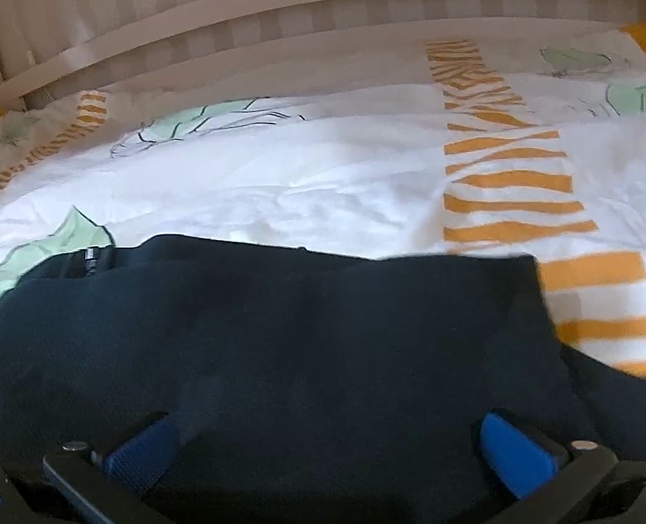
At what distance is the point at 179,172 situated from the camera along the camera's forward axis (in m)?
0.46

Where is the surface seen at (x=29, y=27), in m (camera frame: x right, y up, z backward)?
(-0.844, 0.702, -1.034)

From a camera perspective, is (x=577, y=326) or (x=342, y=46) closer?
(x=577, y=326)

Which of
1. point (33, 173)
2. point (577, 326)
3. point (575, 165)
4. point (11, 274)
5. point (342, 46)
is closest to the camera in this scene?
point (577, 326)

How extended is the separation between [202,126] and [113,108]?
0.51 meters

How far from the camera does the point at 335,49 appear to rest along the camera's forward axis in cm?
90.4

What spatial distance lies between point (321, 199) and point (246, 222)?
0.190 feet

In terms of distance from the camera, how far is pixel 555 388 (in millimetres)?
121

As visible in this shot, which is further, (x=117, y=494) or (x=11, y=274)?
(x=11, y=274)

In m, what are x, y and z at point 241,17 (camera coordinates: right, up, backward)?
(-0.186, 0.561, -0.953)

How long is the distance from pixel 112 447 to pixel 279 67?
0.87 m

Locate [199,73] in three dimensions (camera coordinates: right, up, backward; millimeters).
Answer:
(-282, 438, -991)

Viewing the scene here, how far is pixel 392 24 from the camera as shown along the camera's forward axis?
0.88 meters

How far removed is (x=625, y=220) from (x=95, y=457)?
28.3cm

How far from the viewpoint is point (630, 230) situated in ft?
0.74

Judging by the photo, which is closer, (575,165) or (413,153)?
(575,165)

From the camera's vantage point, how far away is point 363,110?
54.1 cm

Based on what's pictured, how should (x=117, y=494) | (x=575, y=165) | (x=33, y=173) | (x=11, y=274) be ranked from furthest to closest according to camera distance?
(x=33, y=173) → (x=11, y=274) → (x=575, y=165) → (x=117, y=494)

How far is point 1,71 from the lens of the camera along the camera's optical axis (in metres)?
1.11

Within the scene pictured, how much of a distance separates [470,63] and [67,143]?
2.652 feet

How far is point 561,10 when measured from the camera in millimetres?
789

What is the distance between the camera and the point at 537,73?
2.035ft

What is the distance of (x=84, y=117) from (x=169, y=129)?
0.48 meters
